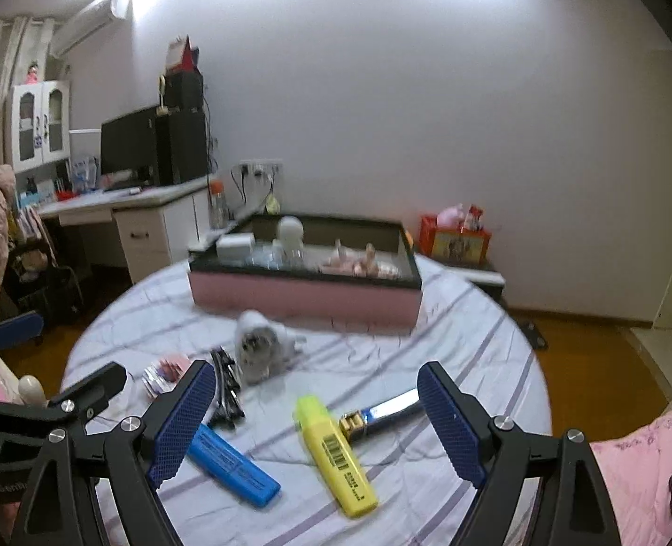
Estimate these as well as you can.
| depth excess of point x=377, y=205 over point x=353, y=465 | 1.30 m |
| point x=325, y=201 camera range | 1.47 m |
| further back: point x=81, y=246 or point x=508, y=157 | point x=81, y=246 |
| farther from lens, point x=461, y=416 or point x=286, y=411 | point x=286, y=411 |
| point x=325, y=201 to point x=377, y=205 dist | 0.27 m |
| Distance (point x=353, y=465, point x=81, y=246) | 2.64 m |
